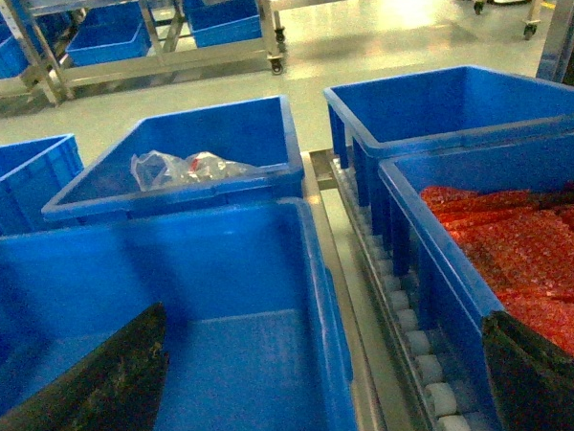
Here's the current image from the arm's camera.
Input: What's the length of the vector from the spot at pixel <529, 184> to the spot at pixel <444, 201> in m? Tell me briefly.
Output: Just about 0.153 m.
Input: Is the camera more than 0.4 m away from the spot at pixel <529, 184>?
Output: Yes.
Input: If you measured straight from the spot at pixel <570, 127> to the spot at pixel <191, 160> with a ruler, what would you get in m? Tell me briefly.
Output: Approximately 0.645 m.
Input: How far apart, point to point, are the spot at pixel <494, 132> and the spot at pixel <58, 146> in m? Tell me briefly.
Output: The distance is about 0.872 m.
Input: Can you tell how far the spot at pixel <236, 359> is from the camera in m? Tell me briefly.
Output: The spot at pixel <236, 359> sits about 0.431 m away.
